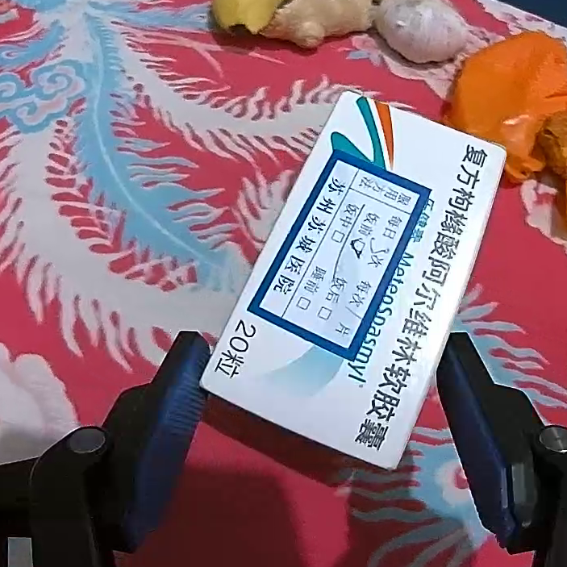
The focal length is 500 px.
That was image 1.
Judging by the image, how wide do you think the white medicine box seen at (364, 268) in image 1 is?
Best guess: 4.9 centimetres.

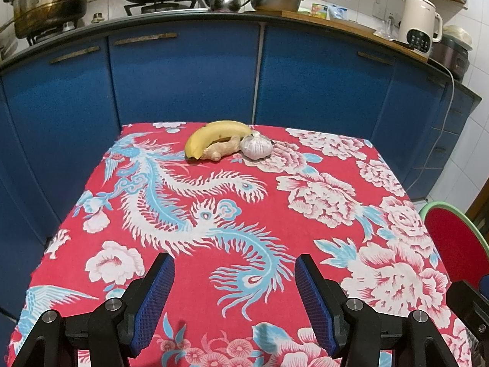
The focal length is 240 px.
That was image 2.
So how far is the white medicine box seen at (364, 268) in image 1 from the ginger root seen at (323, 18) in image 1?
17.9 centimetres or so.

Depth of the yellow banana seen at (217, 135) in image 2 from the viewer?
The depth is 41.8 centimetres.

